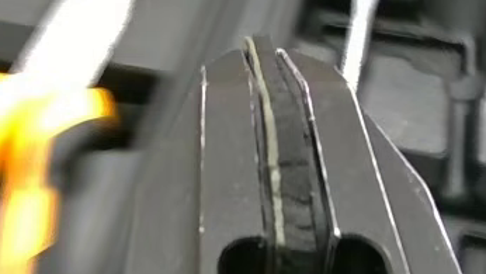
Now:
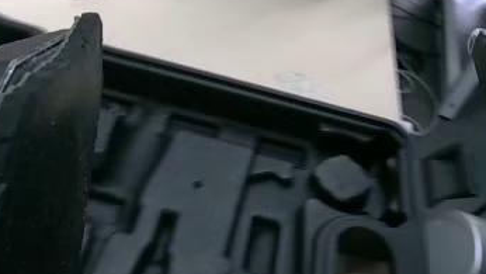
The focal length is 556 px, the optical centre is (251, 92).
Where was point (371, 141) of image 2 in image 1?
out of view
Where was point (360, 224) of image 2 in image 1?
out of view
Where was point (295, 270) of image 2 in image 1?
out of view
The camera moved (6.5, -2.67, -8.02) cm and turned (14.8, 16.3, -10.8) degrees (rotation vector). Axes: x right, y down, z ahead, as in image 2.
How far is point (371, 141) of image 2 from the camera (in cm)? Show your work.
In image 1: out of view, so can't triangulate
Estimated depth ≈ 30.5 cm
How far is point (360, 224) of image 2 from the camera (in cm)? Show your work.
In image 1: out of view, so can't triangulate
Estimated depth ≈ 26.1 cm
